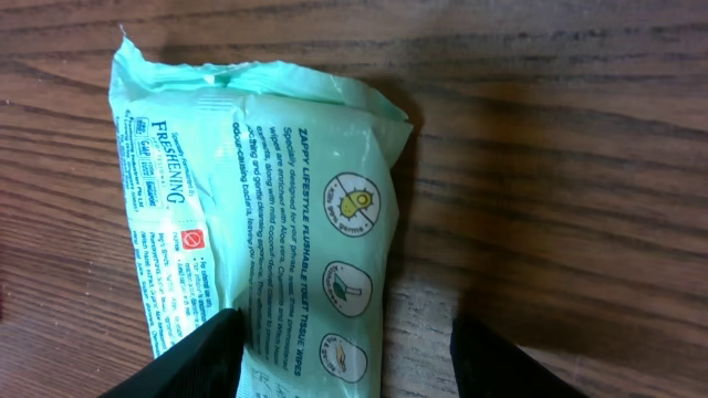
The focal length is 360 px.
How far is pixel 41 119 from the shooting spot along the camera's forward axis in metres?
0.125

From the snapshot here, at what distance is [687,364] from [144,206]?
0.141 metres

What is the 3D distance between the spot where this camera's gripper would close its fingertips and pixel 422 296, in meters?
0.022

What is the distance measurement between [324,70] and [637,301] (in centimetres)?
9.5

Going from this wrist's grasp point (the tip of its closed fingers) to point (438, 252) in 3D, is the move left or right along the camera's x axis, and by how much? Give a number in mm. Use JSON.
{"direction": "right", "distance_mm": 24}

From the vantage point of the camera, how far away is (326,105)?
7.7 cm

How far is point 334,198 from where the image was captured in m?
0.078

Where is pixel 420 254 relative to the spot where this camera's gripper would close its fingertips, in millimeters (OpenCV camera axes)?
(19, -19, 3)

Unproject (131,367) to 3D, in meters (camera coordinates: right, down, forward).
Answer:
(-0.090, 0.070, 0.145)

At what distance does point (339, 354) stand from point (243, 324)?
28 mm

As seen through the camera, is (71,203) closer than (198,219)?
No

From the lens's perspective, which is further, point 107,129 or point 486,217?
point 107,129

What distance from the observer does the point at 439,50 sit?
84 mm

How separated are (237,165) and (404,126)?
0.039m

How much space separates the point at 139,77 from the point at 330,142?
55 millimetres

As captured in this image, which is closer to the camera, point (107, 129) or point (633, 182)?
point (633, 182)

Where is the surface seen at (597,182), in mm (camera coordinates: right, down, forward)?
(56, -3, 81)

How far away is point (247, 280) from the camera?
89mm

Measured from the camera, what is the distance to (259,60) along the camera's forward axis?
0.317 feet

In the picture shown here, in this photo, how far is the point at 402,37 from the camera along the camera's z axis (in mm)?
85

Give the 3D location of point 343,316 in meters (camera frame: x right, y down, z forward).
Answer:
(-0.002, 0.028, 0.084)

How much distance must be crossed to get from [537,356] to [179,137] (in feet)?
0.354

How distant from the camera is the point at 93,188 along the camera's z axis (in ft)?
0.413

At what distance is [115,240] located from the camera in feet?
0.424

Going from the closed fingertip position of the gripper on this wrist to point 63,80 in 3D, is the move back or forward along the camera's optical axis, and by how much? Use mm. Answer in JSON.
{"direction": "forward", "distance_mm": 23}
